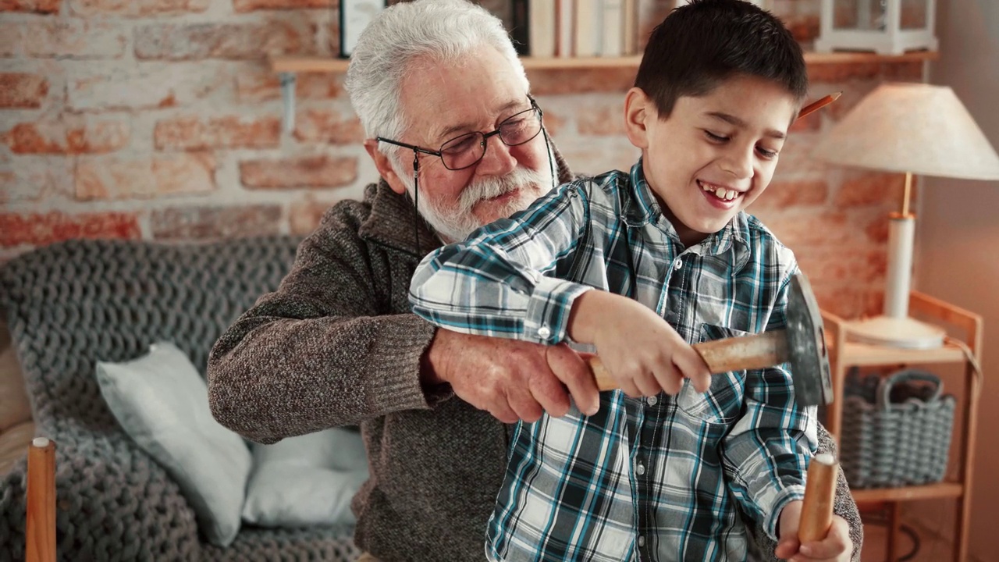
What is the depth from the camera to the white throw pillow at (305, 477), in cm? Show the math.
Edges: (250, 477), (368, 477)
Actual size across the line of sight ≈ 28.7 cm
Size in the image = 368 − 250 = 118 px
Focal length ≈ 1000 px
Depth = focal length × actual size / size in the image = 1000 × 28.7 / 118 = 243.2 cm
